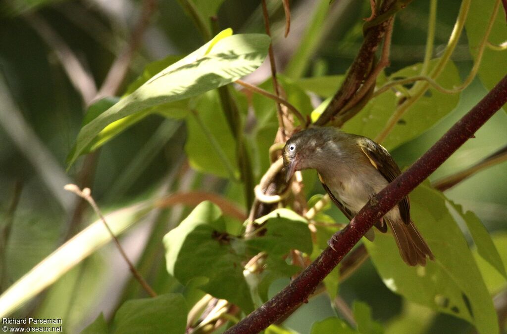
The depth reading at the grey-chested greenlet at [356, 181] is 52.8 cm.
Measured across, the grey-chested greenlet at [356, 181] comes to 4.6 cm.
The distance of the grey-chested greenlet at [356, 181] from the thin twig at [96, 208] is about 16.6 cm.
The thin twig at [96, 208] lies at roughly 45.3 cm from the camera.
